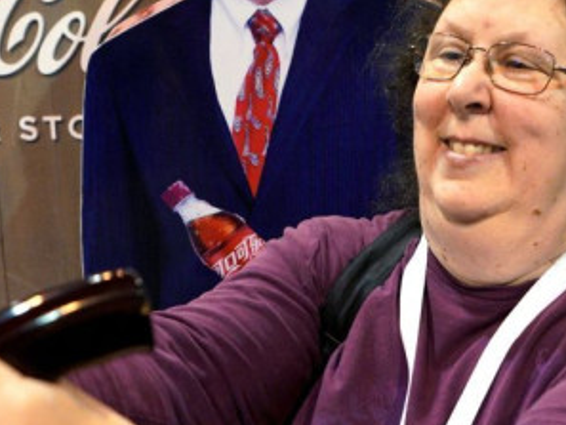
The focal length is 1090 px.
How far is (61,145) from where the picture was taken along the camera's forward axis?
225 centimetres

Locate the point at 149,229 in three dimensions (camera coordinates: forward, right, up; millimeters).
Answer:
(2083, -255, -33)

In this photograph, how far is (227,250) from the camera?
6.64 feet

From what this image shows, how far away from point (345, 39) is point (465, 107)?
2.82ft

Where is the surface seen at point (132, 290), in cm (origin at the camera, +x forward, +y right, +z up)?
(58, -8, -4)

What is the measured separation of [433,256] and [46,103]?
1.25 metres

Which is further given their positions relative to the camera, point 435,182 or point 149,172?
point 149,172

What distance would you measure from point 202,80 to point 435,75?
0.89 meters

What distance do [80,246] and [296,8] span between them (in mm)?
670

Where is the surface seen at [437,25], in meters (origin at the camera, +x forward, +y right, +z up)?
(1.23, 0.17, 0.21)

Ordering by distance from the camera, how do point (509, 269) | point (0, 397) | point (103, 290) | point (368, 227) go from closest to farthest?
point (0, 397) → point (103, 290) → point (509, 269) → point (368, 227)

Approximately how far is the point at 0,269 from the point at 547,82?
1480mm

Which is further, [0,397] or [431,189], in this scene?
[431,189]

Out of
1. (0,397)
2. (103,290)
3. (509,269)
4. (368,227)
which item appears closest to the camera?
(0,397)

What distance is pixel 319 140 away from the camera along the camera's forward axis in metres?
1.99

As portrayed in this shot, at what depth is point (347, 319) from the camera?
124cm

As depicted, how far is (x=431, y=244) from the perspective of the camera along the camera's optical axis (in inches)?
47.1

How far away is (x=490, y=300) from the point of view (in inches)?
44.4

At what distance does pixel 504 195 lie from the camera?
114 centimetres

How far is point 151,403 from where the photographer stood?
1087mm

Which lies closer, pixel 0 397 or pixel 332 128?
pixel 0 397

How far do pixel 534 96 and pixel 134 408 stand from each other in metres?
0.52

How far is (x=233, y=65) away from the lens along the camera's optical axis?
2.02 metres
